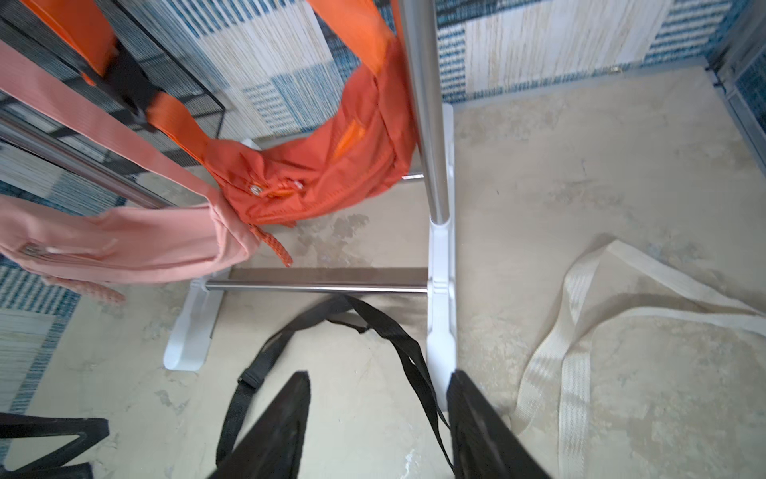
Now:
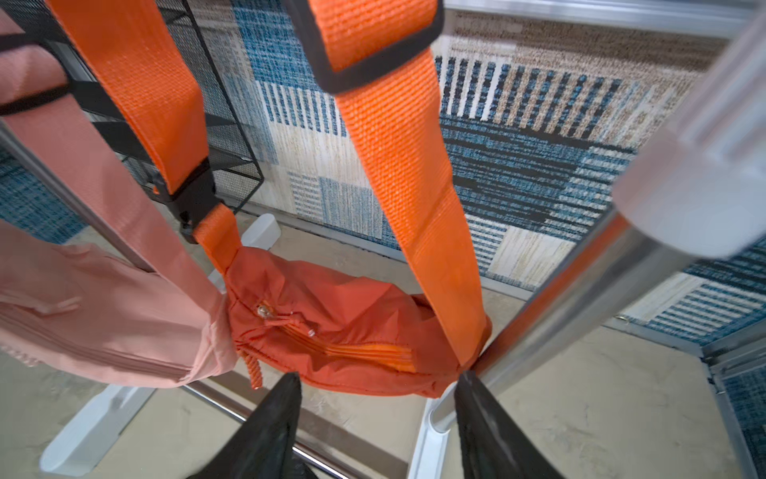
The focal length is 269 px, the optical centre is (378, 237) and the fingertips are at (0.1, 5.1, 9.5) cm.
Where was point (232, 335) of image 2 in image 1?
[240, 216]
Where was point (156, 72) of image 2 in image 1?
out of view
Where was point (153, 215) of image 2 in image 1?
[112, 121]
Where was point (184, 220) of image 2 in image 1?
[132, 107]
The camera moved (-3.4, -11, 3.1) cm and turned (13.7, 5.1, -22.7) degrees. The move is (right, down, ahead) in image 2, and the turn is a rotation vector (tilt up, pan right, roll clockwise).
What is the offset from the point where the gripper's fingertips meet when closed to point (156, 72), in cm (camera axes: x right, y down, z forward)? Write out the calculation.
Match in image 1: out of view, so can't triangulate
Depth ≈ 14.0 cm
Right of the camera ≈ -11.6 cm
Down from the camera ≈ -8.0 cm
Offset = (right, down, depth) - fingertips = (-11.6, -8.0, 14.0) - (0.1, 5.1, 9.5) = (-11.7, -13.1, 4.5) cm
Between the fingers? no
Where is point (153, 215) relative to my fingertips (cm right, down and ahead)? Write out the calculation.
Match in image 1: (112, 121)
Lens distortion: small
Corrected for the turn = (112, 121) rotated by (-13.7, -5.1, 22.7) degrees = (149, 91)
Parallax in y = 91 - 215 = -124 px
Pixels from centre = 91 - 237 = -146 px
Depth = (focal length * move down - pixels from centre * move ahead) / parallax = (269 * (-11) - (-146) * 3.1) / (-124) = (-2959 - (-452.6)) / (-124) = -2506.4 / (-124) = 20.2 cm
Right of the camera ≈ -16.9 cm
Down from the camera ≈ -1.5 cm
Offset = (right, down, depth) - fingertips = (-16.9, -1.5, 20.2) - (0.1, 5.1, 9.5) = (-17.0, -6.6, 10.7) cm
Between the fingers? no
